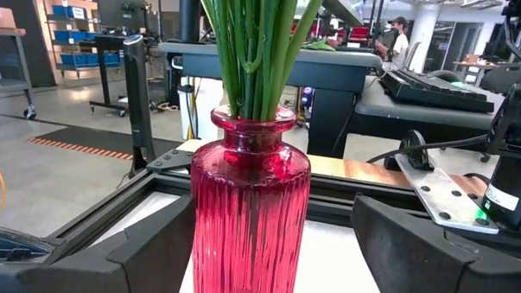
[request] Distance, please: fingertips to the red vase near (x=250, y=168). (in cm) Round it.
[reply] 2
